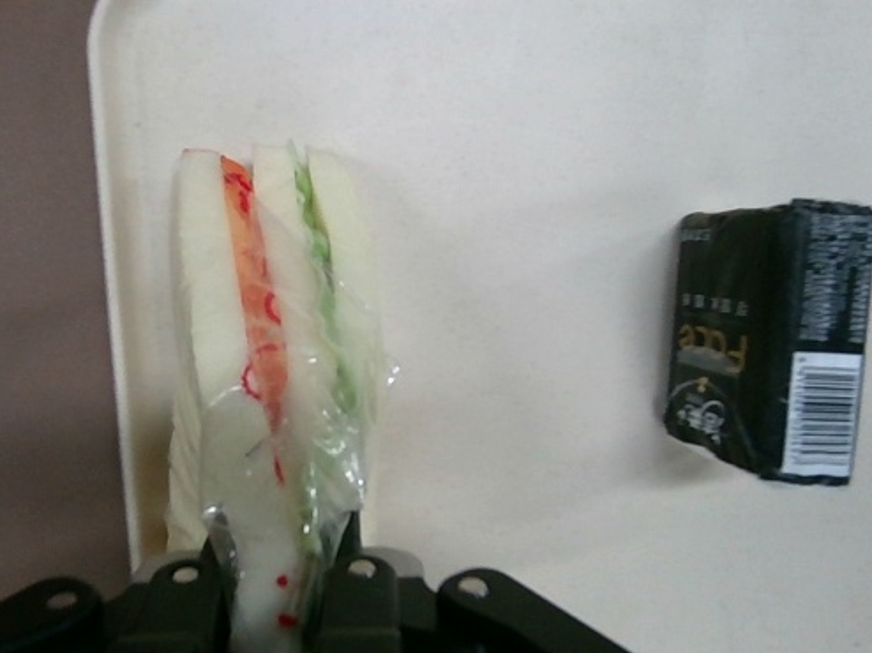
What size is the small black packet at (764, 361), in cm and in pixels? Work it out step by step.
True size ≈ 7.1 cm
Edges: (753, 474), (781, 205)
Size in pixels = sqrt((781 - 753)^2 + (474 - 205)^2) = 270 px
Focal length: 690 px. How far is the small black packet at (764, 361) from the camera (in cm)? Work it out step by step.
Depth = focal length * true size / size in pixels = 690 * 7.1 / 270 = 18.1 cm
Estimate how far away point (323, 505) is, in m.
0.138
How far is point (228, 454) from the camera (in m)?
0.140
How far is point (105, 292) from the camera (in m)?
0.216
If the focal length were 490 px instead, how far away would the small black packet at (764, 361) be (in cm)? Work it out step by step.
Depth = focal length * true size / size in pixels = 490 * 7.1 / 270 = 12.9 cm
